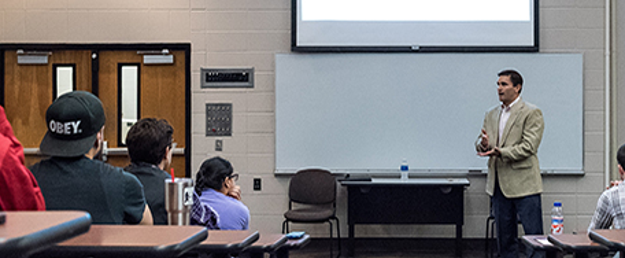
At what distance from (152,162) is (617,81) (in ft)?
14.5

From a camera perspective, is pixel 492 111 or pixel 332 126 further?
pixel 332 126

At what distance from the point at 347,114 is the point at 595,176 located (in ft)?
7.02

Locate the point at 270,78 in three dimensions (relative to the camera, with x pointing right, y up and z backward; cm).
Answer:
(-35, 42, -641)

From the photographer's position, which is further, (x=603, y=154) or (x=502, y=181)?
(x=603, y=154)

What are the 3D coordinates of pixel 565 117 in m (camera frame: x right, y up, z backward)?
(2.10, 0.10, -6.01)

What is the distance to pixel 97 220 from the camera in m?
2.28

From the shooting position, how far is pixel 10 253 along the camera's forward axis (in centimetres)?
106

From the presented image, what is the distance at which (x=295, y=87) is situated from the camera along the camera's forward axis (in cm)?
632

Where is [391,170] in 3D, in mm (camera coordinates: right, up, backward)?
(664, -351, -6207)

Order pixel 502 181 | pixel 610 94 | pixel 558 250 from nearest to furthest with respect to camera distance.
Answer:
pixel 558 250 < pixel 502 181 < pixel 610 94

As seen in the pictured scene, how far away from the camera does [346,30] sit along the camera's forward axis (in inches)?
245

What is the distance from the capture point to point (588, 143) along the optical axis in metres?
6.01

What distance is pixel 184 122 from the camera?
6.54 m

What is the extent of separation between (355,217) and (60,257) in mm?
4250

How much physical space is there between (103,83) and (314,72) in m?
1.82

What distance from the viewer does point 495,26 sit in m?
6.05

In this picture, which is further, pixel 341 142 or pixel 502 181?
pixel 341 142

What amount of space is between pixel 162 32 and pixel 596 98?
12.2 feet

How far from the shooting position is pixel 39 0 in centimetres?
664

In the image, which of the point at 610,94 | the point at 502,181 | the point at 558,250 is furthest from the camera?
the point at 610,94

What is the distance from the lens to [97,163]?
2325mm

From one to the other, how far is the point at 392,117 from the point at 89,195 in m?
4.18
